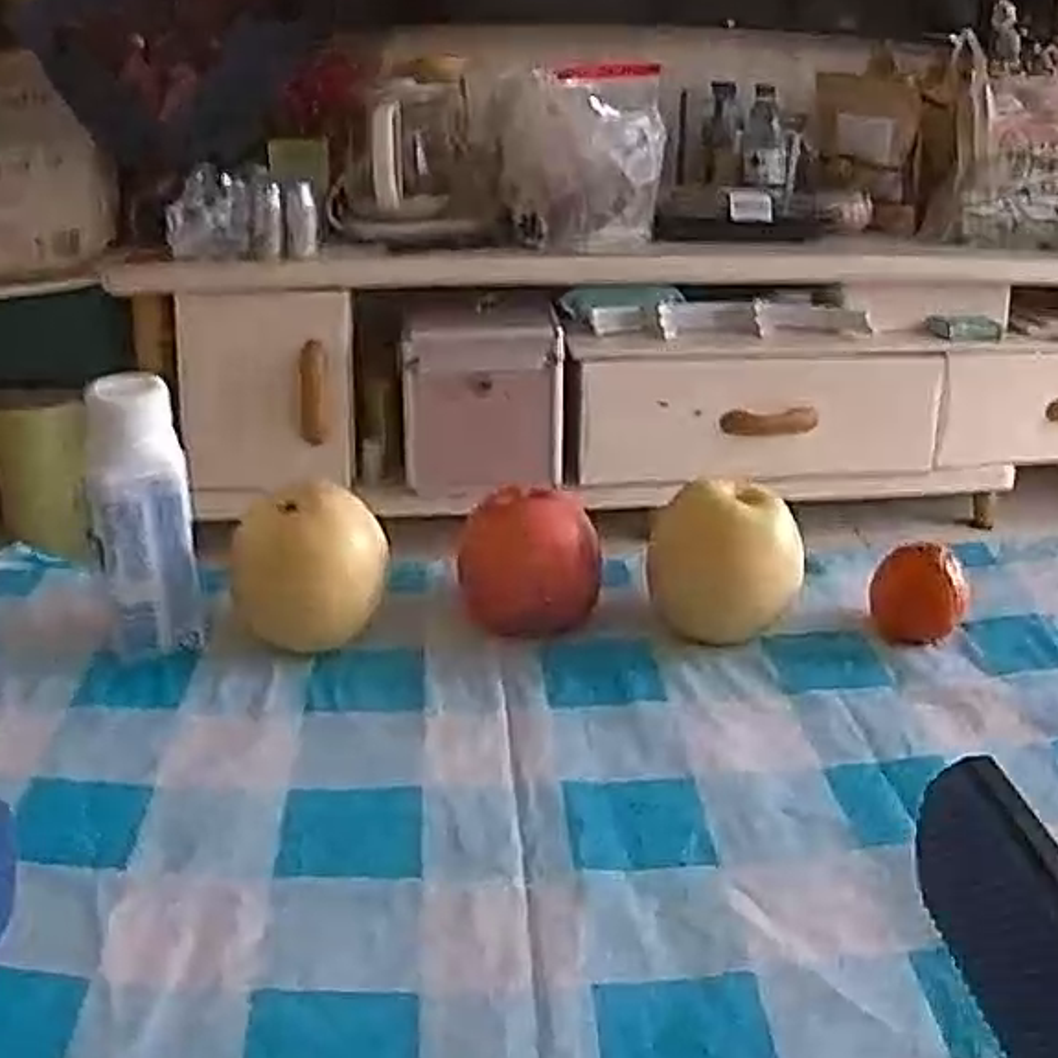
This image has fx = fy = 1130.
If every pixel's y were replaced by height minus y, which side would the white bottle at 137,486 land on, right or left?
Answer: Left
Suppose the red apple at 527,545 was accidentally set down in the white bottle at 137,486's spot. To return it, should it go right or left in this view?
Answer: Right
